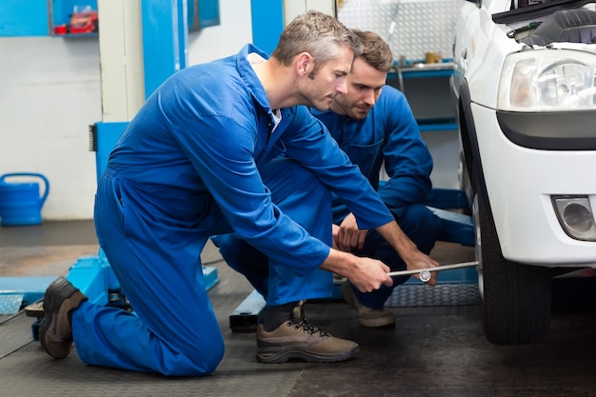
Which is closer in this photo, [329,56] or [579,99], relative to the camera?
[579,99]

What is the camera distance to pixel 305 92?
8.62 feet

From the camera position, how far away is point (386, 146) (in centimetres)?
347

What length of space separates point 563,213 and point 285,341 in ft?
3.80

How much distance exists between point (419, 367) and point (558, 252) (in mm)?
851

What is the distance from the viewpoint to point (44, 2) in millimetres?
6742

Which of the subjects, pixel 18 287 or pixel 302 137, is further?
pixel 18 287

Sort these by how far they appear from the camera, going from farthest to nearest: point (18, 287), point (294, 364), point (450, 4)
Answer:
1. point (450, 4)
2. point (18, 287)
3. point (294, 364)

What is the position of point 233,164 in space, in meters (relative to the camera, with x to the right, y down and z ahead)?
(-0.18, -0.09, 2.50)

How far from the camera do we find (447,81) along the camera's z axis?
21.7ft

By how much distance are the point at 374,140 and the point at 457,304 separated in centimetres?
76

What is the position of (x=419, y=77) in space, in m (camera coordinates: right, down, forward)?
(0.85, -0.85, 6.37)

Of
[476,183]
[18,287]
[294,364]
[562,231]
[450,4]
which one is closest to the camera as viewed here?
[562,231]

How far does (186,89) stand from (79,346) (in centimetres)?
95

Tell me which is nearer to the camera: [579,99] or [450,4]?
[579,99]

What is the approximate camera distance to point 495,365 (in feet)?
9.09

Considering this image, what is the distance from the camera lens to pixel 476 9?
3.38m

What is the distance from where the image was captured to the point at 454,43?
393 cm

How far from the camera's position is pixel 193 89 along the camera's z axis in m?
2.58

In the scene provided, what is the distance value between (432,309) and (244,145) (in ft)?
4.67

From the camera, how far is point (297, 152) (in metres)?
3.01

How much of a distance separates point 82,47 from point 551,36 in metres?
5.49

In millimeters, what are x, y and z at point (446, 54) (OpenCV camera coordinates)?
(984, -955, 6023)
